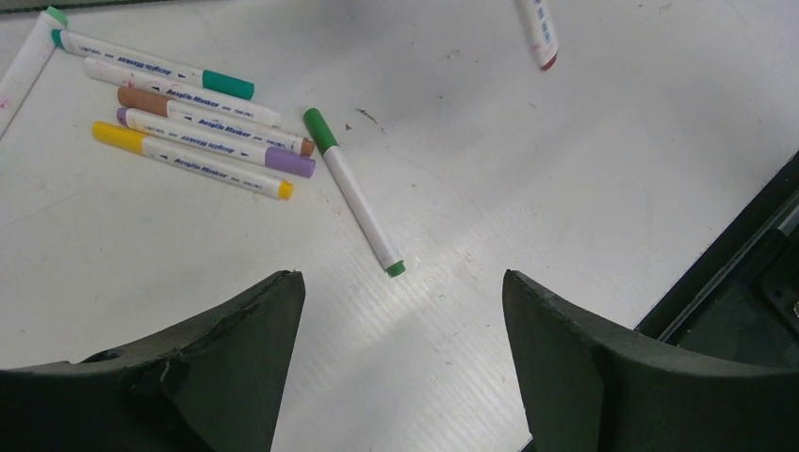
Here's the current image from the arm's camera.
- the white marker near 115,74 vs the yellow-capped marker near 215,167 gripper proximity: the yellow-capped marker
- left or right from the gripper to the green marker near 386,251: left
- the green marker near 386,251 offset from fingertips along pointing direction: 7.3 cm
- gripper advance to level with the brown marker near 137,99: 14.1 cm
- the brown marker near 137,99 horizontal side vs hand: left
